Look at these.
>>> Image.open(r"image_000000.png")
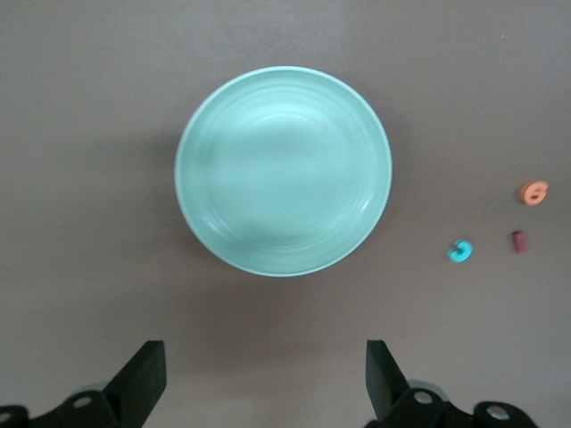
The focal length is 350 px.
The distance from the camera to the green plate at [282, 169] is 33.4 cm.
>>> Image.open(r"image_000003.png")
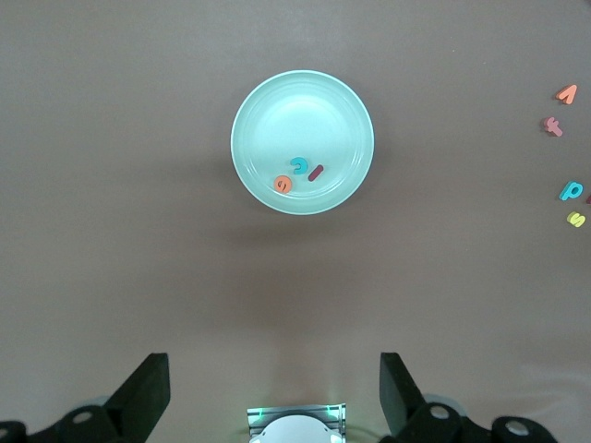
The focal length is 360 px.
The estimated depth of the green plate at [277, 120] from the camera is 49.9 cm.
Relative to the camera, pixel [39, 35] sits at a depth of 45.5 cm.
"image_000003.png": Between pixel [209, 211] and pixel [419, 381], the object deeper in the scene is pixel [419, 381].
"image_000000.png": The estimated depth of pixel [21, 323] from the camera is 36.6 cm.
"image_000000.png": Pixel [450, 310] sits 42.7 cm from the camera.
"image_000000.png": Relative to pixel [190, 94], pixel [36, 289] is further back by 4.9 cm.
